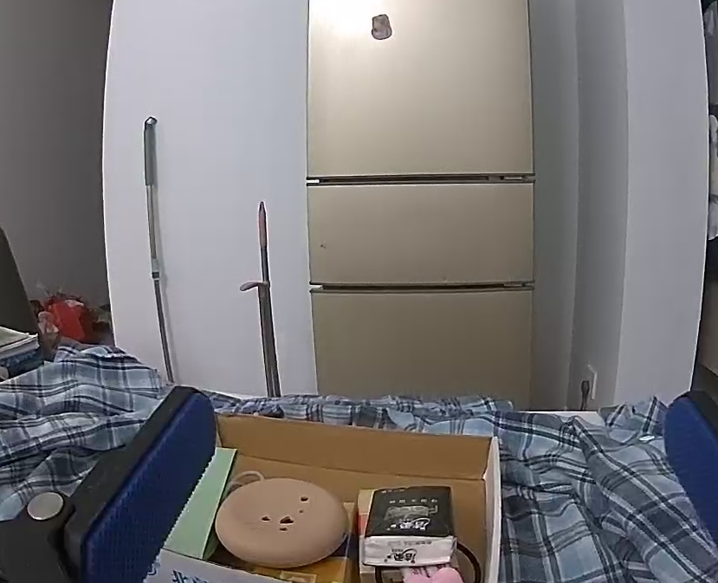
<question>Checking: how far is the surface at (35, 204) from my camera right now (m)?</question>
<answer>2.85</answer>
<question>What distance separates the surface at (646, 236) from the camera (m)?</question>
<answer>1.19</answer>
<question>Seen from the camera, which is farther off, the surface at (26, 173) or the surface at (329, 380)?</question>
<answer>surface at (26, 173)</answer>
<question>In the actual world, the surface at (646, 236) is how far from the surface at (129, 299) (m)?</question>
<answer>1.74</answer>
